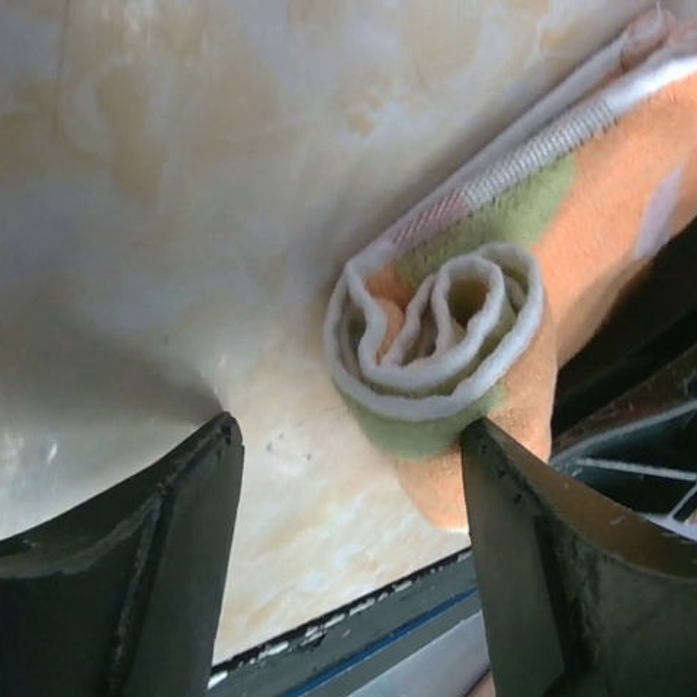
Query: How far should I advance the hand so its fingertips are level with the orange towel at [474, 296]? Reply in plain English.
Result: Roughly 1.8 centimeters.
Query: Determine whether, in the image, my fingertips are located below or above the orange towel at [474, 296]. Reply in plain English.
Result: The fingertips appear below the orange towel at [474, 296] in the image.
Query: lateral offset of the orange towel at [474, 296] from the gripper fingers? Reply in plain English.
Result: Maybe 2.8 centimeters right.
